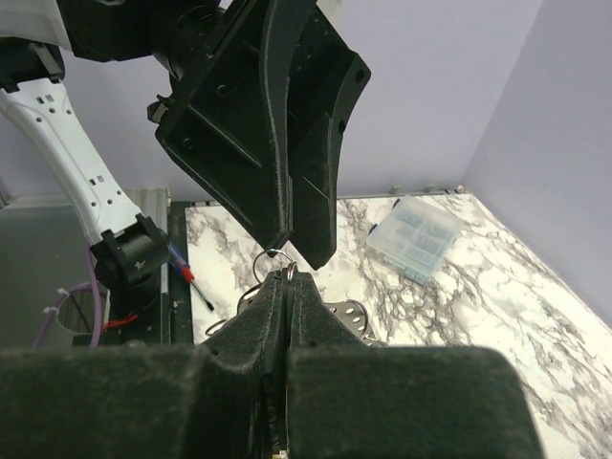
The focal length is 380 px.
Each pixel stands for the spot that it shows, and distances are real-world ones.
Distance (point (153,282), point (530,319)): 63 centimeters.
point (477,25)/point (457,129) closer to camera: Point (477,25).
point (530,319) observed depth: 65 centimeters.
less depth (point (315,326) vs point (383,190)): Point (315,326).
d(point (170,318), point (315,326)): 52 centimeters.
point (170,318) distance from lens: 56 centimeters.
point (477,25) / point (383,190) distance: 40 centimeters.
distance camera to point (153,282): 53 centimeters.
